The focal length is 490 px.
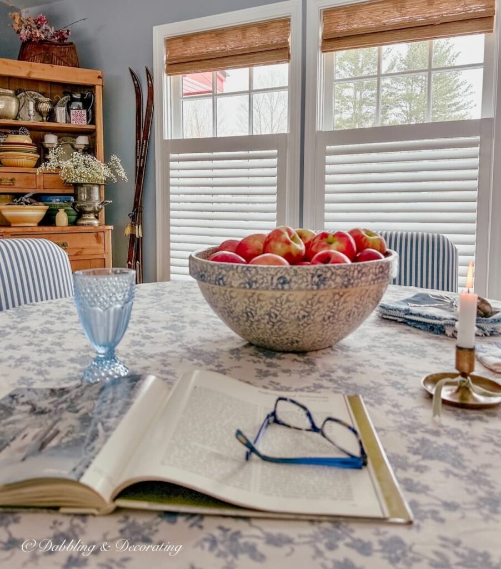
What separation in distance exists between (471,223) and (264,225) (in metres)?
1.11

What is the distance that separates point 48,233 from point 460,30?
246 cm

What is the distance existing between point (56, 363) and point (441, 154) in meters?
2.18

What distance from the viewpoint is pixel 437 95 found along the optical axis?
2537 millimetres

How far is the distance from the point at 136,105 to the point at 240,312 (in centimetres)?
269

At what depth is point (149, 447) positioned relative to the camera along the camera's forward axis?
47cm

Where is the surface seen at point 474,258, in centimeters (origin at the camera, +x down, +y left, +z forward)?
(-13, -111, 243)

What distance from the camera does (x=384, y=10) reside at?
2.49 meters

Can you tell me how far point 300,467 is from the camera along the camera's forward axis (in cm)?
46

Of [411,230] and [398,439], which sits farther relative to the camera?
[411,230]

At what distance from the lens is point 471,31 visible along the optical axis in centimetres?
233

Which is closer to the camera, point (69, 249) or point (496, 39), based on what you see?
point (496, 39)

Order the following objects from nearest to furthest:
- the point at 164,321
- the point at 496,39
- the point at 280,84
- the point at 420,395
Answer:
the point at 420,395 < the point at 164,321 < the point at 496,39 < the point at 280,84

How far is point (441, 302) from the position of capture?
1190mm

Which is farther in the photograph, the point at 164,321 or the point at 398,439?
the point at 164,321

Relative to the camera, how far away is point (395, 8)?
246 cm

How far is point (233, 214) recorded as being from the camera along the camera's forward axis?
2.95m

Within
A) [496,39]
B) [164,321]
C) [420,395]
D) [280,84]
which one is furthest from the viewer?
[280,84]

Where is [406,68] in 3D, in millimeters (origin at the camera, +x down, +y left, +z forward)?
(-1139, -822, 2588)

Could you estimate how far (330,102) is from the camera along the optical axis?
2.77 metres

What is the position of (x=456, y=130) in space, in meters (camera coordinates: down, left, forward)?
(-0.75, -1.01, 2.39)

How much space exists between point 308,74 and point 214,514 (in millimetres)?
2682

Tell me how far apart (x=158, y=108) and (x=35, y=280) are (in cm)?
193
